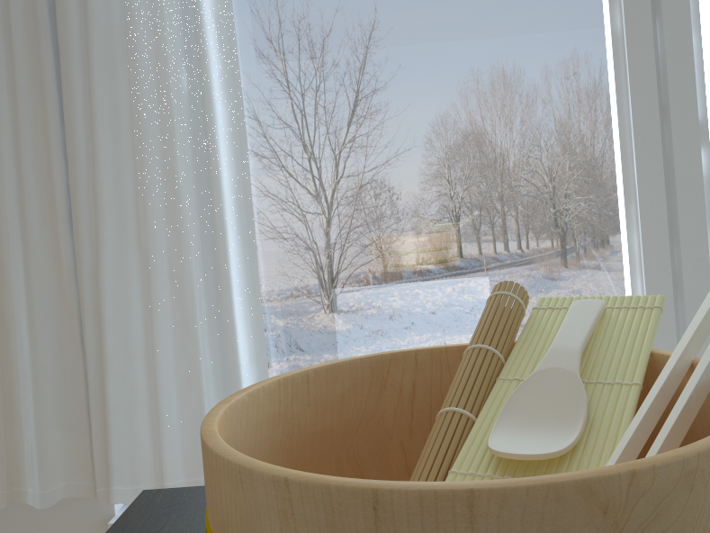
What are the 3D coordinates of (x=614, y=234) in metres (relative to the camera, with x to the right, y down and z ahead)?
(0.62, -0.08, 1.89)

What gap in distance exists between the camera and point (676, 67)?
5.98ft

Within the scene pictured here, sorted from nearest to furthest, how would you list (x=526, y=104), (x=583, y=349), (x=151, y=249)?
(x=583, y=349) < (x=151, y=249) < (x=526, y=104)

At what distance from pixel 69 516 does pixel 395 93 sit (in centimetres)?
127

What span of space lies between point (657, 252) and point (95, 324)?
1292mm

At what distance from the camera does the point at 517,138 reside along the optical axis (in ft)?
6.20

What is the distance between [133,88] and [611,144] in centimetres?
111

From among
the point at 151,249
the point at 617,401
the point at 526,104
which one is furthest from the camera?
the point at 526,104

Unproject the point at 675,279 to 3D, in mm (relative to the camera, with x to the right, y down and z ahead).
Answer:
(774, 31, 1915)

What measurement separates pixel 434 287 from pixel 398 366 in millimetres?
1202

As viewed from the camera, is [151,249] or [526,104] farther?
[526,104]

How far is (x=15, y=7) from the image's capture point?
1764 mm

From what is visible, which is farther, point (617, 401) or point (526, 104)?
point (526, 104)

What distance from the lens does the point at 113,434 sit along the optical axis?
5.75 ft

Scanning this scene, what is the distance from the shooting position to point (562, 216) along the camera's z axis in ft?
6.23

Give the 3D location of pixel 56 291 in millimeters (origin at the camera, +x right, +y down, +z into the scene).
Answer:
(-672, 55, 1813)

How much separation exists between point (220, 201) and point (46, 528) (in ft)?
2.92

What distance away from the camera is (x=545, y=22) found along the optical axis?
1.86 metres

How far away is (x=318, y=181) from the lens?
1925 millimetres

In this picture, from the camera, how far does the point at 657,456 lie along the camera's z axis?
0.40 m

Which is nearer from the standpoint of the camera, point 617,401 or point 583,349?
point 617,401

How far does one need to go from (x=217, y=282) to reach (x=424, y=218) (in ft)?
1.69

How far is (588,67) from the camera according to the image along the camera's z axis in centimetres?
187
